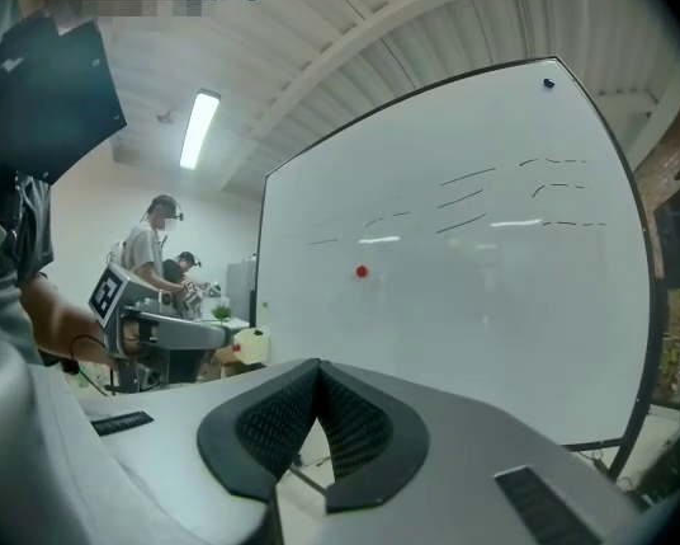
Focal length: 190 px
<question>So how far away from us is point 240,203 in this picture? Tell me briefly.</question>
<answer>3.53 metres, roughly.</answer>
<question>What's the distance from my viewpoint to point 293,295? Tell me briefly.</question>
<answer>Roughly 0.76 metres from the viewpoint.</answer>
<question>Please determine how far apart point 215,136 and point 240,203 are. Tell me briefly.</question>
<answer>Roughly 1.56 metres.</answer>
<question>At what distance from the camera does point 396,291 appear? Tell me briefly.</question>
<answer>0.51 metres.</answer>
